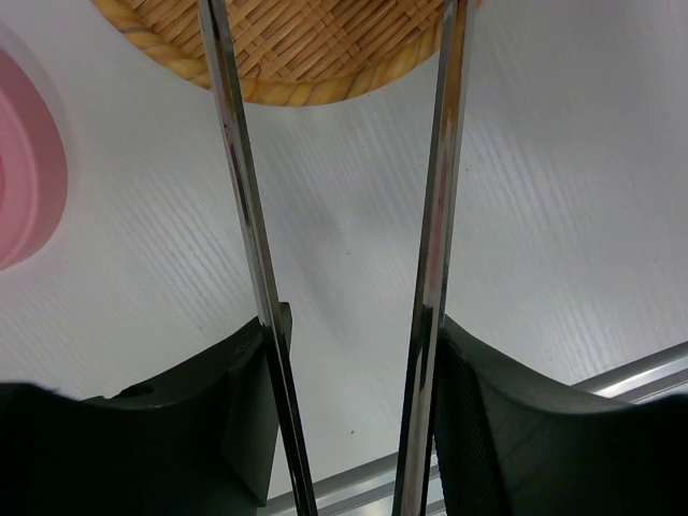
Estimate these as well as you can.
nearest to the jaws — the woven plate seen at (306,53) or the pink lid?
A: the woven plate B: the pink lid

A

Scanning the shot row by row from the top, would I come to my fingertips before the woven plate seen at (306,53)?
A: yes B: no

B

